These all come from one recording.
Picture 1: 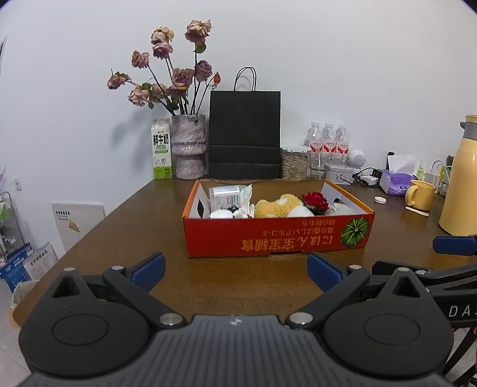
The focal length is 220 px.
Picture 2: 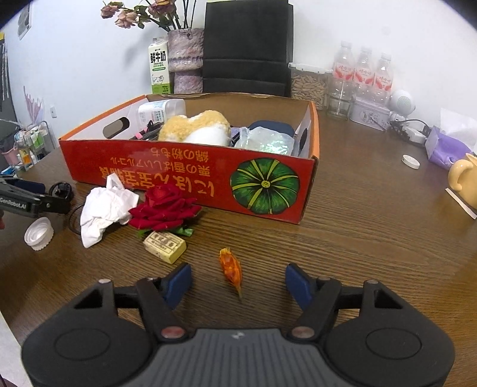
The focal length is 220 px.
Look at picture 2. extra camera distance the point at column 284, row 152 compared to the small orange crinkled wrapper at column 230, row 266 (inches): 1.8
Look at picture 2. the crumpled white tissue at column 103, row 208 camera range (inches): 7.4
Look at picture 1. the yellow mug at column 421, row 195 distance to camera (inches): 20.7
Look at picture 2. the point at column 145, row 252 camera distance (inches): 7.2
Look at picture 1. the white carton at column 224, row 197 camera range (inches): 18.7
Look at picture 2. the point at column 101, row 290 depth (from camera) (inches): 3.0
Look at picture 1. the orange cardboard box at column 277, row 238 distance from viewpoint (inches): 13.5
